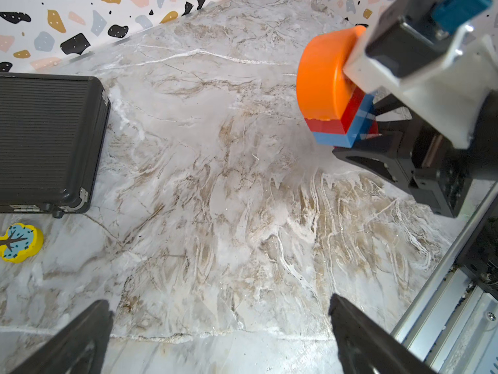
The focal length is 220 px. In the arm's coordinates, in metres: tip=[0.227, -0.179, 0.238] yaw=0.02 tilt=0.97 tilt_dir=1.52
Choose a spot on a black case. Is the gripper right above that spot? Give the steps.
Black case: at (5, 133)
Where the gripper would land: (205, 311)
Gap right in the image ≈ -0.290 m
Gap up in the image ≈ 0.209 m
Image right, in the arm's axes = (cos(yaw), sin(yaw)) = (cos(0.02), sin(0.02)) = (1.000, 0.020)
Image up, in the arm's axes = (-sin(yaw), cos(yaw)) = (-0.020, 1.000)
Move = gap right × image right + gap up × image up = -0.290 × (1.000, 0.020) + 0.209 × (-0.020, 1.000) = (-0.294, 0.203) m
New position = tip + move = (0.227, -0.179) + (-0.294, 0.203) = (-0.067, 0.024) m
Length of the move = √((-0.294)² + 0.203²) = 0.357 m
Lined up (within 0.02 m)? 0.357 ≥ 0.02, so no
